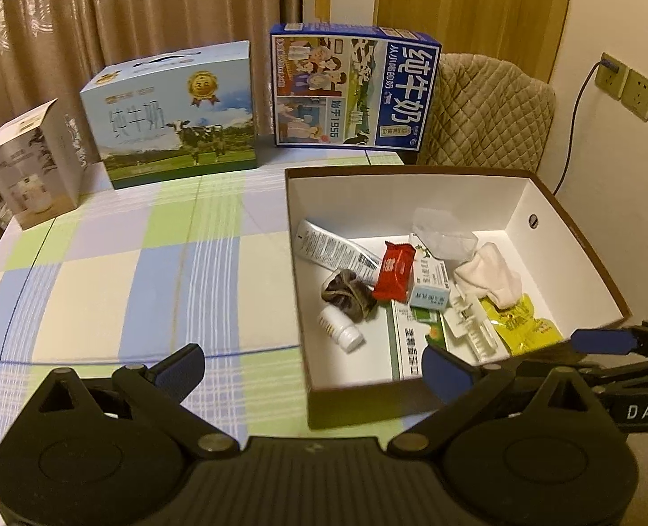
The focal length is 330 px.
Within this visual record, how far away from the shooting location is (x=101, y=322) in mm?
340

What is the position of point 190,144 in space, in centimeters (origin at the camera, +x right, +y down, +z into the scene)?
(-21.4, -19.1, 48.3)

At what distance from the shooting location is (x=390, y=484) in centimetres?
4.8

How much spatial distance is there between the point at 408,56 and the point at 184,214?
437mm

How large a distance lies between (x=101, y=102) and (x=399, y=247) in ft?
1.566

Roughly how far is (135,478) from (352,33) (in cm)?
56.2

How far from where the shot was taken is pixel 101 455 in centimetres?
4.6

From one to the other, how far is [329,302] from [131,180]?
1.371 feet

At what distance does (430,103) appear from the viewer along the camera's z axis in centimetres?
52.2

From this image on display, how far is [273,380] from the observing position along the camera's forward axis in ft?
1.039

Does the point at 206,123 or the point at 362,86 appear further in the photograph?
the point at 362,86

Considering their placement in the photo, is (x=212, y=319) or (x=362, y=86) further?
(x=362, y=86)

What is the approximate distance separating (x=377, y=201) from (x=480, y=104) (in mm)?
424

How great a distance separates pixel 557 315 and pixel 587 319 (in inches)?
2.28

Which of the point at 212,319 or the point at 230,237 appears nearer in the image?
the point at 212,319

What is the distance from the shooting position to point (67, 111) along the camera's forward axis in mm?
1061

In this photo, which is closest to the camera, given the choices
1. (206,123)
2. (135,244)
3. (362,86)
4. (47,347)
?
(47,347)

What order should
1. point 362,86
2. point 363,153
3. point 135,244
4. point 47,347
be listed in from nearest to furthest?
point 47,347
point 135,244
point 362,86
point 363,153

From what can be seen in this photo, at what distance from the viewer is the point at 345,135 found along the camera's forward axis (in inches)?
22.64

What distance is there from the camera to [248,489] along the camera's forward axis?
46 millimetres

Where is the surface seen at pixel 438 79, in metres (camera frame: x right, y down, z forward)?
(0.215, -0.342, 0.528)

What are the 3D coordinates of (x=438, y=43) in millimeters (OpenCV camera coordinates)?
(189, -358, 437)

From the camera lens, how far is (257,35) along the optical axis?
3.561 ft
